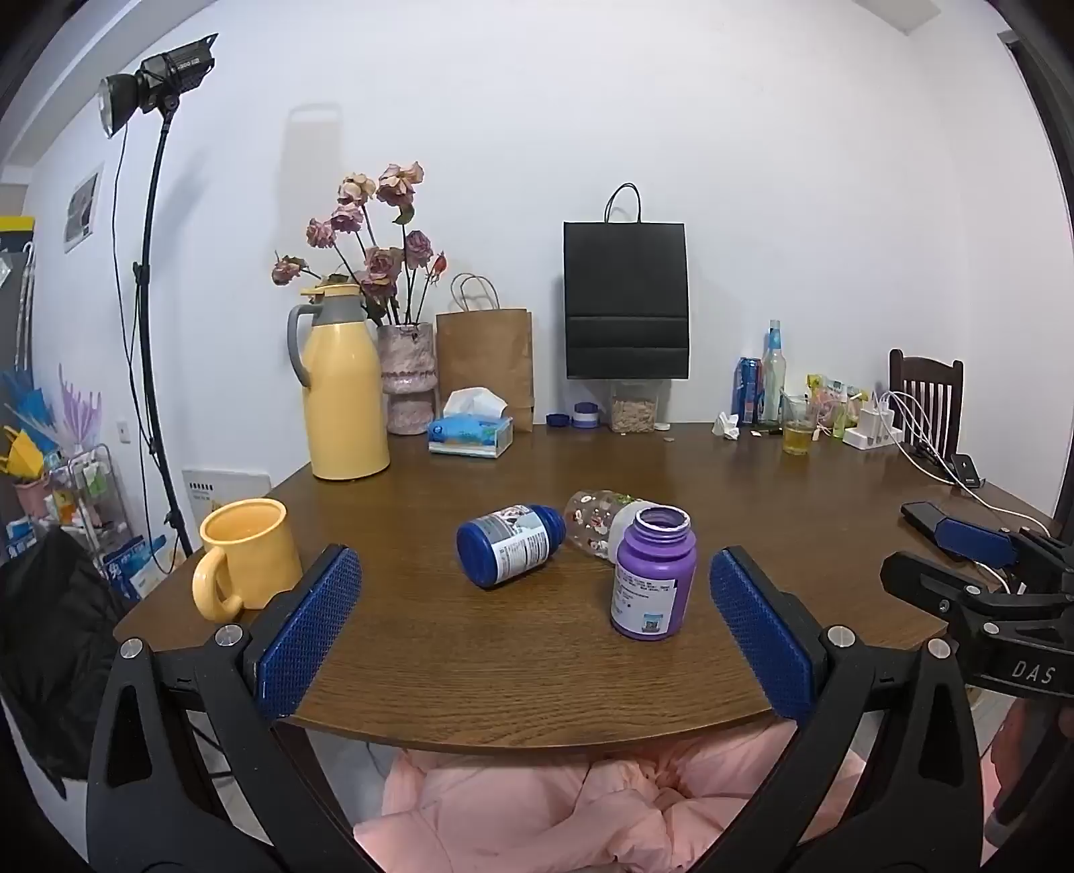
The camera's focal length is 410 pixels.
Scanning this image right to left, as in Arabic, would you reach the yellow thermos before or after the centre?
After.
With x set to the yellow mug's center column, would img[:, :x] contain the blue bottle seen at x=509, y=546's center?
No.
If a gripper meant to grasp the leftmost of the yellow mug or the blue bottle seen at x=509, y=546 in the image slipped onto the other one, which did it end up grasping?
The blue bottle.
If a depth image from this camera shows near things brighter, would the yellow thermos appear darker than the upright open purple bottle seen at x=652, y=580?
Yes.
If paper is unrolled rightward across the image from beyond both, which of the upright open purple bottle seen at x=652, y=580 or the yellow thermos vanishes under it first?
The yellow thermos.
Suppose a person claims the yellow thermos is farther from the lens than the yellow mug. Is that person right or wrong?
Right.
